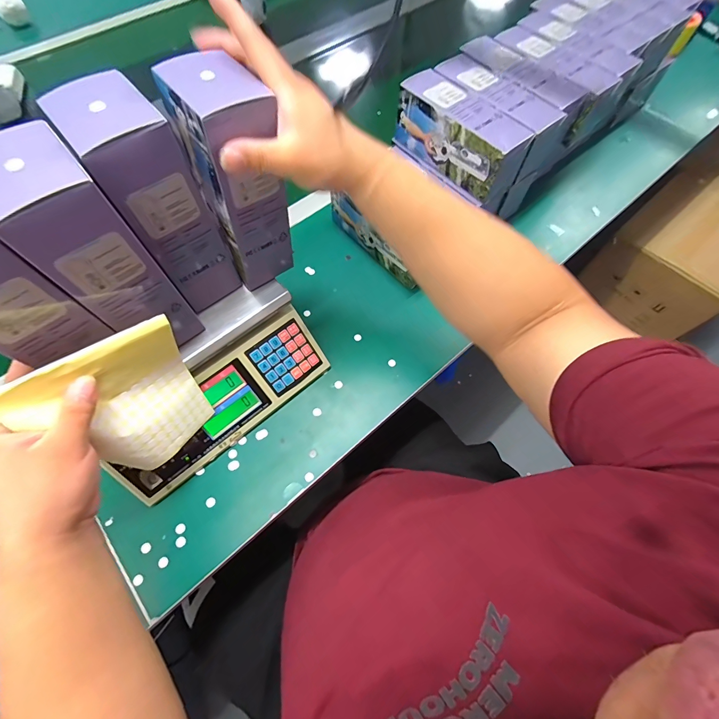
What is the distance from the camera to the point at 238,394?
435 mm

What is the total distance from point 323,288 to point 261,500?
1.026 ft

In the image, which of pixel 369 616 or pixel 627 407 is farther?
pixel 369 616

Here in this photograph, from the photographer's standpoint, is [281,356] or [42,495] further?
[281,356]

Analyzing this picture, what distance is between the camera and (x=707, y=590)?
0.167 metres

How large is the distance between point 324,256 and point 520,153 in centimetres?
31.1

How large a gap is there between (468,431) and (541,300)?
0.400 meters

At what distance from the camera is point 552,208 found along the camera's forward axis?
652 mm

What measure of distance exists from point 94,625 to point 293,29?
2.301 meters

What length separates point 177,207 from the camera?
0.306 m

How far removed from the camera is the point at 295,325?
0.452m

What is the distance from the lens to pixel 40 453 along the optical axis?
0.253 meters

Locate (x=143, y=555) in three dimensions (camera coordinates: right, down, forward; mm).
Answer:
(-239, 218, 390)

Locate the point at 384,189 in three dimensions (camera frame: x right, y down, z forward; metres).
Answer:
(0.022, -0.153, 0.316)

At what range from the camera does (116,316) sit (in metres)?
0.311

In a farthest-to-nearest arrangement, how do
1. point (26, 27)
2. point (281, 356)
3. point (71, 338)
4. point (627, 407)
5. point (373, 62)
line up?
1. point (373, 62)
2. point (26, 27)
3. point (281, 356)
4. point (71, 338)
5. point (627, 407)

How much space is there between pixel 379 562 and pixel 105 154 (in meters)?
0.418

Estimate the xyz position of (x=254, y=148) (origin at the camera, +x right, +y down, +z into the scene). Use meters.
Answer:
(-0.082, -0.163, 0.273)

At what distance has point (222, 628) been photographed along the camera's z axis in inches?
19.89

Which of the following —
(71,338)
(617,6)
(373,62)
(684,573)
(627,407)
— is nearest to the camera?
(684,573)

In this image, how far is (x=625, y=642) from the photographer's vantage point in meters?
0.176

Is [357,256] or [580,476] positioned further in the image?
[357,256]

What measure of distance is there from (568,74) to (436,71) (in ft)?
0.614
